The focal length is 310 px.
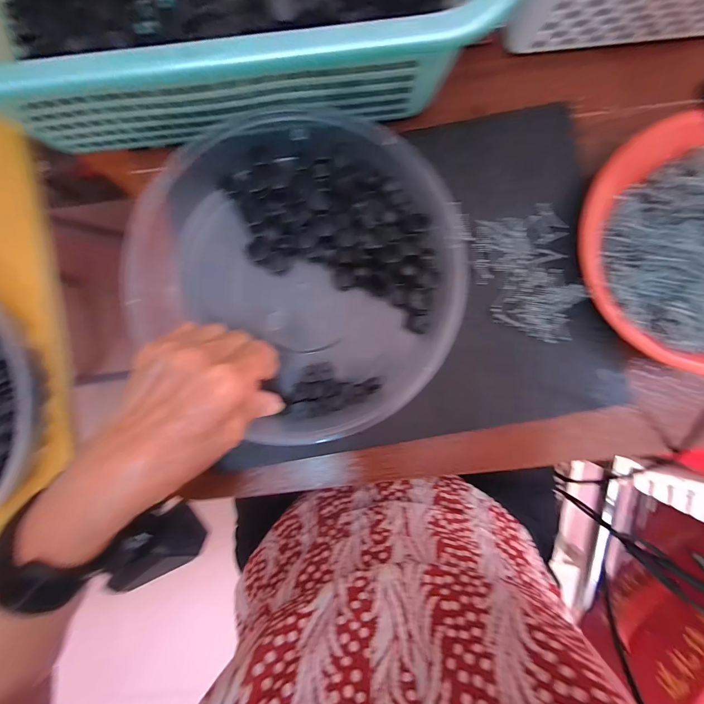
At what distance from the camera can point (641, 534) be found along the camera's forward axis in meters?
0.470

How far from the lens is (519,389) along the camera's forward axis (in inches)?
9.67

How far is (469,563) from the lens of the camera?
248mm

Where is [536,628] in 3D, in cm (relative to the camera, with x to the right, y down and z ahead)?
(10.2, 15.3, 17.2)

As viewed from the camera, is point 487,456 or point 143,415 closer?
point 143,415

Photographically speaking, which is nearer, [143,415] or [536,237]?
[143,415]

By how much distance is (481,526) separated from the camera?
0.290 m

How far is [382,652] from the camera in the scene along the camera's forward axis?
0.188 meters

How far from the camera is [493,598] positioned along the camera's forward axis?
0.194m

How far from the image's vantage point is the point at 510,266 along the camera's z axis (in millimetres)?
247

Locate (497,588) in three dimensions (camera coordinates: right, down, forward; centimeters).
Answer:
(9.5, 15.4, 20.2)

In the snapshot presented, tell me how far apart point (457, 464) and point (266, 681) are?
0.189 m

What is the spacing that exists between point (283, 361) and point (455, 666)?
0.216 metres

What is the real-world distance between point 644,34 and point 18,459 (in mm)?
588

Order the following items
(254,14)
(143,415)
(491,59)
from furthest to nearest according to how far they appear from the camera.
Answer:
(491,59) → (254,14) → (143,415)

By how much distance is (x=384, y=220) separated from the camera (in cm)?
23.5

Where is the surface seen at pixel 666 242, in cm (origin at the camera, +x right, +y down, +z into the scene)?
(22.6, -7.9, 22.3)

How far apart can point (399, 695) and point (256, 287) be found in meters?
0.274

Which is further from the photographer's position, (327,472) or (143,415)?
(327,472)

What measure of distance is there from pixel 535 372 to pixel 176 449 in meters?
0.253

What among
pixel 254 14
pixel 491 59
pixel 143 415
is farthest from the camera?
pixel 491 59

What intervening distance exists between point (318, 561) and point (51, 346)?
0.300 meters

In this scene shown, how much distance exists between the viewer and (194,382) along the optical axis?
16.3 cm
